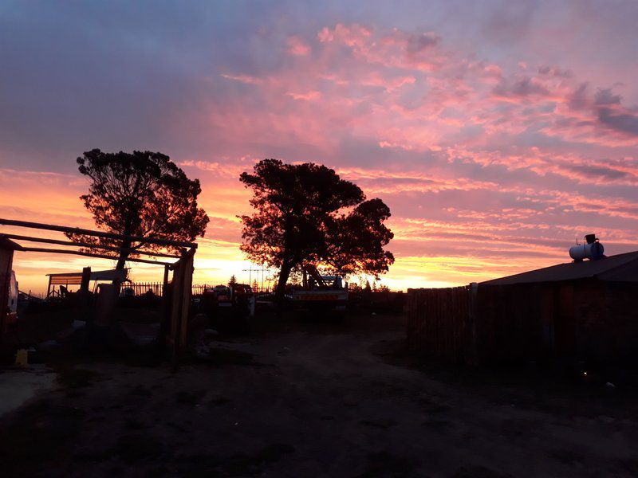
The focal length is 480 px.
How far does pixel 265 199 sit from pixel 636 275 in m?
27.3

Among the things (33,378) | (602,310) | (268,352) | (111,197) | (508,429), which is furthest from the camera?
(111,197)

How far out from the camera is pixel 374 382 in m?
12.0

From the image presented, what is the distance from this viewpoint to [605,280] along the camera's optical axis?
1292 cm

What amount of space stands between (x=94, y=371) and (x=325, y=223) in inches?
1036

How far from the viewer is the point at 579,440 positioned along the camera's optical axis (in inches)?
292

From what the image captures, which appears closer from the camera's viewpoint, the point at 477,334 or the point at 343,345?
the point at 477,334

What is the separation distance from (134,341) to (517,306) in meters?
12.2

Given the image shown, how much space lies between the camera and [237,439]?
22.7 ft

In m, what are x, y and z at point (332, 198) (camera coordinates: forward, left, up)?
(37.06, -1.08, 3.12)

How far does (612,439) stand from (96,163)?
35.2m

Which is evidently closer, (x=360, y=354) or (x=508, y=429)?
(x=508, y=429)

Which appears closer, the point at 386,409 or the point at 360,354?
the point at 386,409

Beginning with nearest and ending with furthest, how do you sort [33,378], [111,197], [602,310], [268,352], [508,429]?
1. [508,429]
2. [33,378]
3. [602,310]
4. [268,352]
5. [111,197]

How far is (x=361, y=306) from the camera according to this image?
39625mm

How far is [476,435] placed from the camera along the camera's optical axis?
24.8ft

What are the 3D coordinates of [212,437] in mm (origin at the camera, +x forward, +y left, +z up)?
(6949, 1545, -2888)

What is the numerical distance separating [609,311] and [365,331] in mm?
13665

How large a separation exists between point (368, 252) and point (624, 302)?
25.7 m

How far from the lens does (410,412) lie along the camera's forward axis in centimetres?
899

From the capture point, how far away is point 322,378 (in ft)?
40.2

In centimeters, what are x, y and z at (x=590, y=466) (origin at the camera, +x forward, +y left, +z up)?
(623, -353, -296)

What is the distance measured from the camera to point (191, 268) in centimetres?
1214
